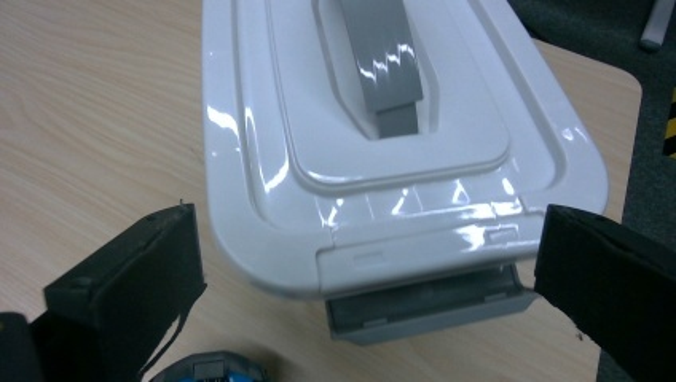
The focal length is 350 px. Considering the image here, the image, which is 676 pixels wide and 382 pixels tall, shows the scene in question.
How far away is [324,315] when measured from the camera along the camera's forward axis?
0.797 feet

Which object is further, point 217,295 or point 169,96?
point 169,96

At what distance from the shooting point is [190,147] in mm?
303

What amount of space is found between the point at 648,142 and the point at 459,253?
53.08 inches

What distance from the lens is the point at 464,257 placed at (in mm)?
131

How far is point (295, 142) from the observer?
0.151 metres

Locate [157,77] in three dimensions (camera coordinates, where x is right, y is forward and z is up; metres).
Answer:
(-0.177, 0.338, 0.112)

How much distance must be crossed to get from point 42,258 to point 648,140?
1.477m

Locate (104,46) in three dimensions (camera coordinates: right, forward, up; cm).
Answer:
(-24.0, 35.4, 14.8)

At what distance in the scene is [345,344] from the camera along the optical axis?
23.5 centimetres

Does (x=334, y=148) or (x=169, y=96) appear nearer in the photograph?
(x=334, y=148)

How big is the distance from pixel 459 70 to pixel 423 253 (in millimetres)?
101

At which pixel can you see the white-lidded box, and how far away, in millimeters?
(383, 150), 151 millimeters

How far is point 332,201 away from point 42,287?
244 millimetres

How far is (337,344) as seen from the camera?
0.235 metres

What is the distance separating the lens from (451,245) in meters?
0.132

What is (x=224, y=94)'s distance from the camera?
0.158m

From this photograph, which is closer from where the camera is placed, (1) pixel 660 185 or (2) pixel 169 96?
(2) pixel 169 96
